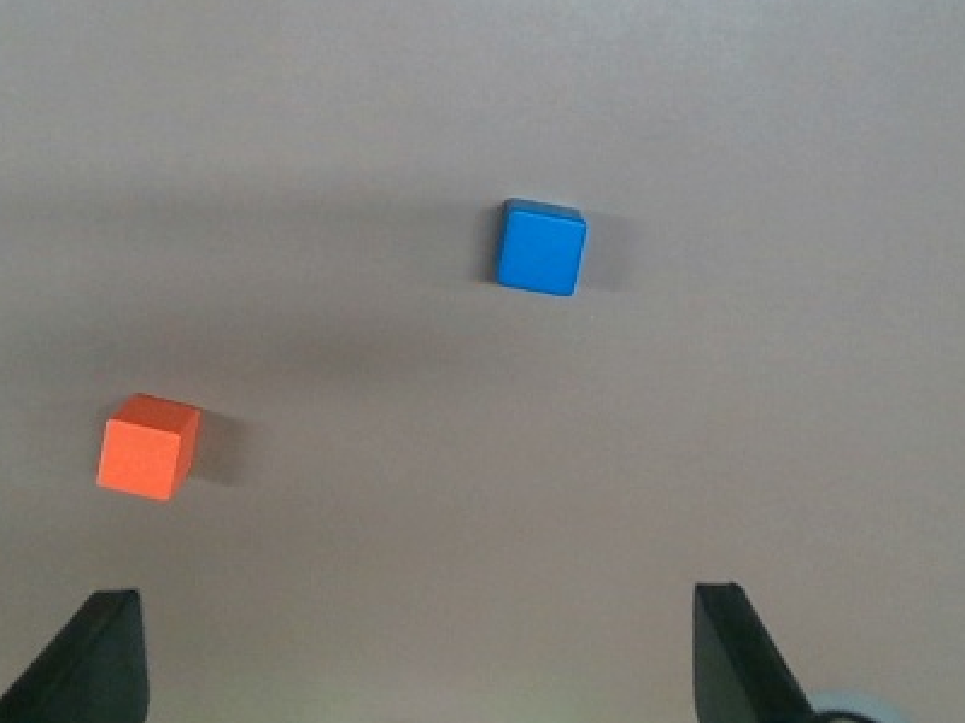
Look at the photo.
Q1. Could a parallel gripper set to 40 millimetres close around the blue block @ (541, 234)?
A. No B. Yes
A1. A

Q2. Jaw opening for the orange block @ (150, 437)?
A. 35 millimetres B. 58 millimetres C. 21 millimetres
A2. B

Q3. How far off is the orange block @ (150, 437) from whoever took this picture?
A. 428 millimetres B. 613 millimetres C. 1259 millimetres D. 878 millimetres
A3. B

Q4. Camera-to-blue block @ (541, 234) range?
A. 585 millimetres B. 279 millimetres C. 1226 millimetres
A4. A

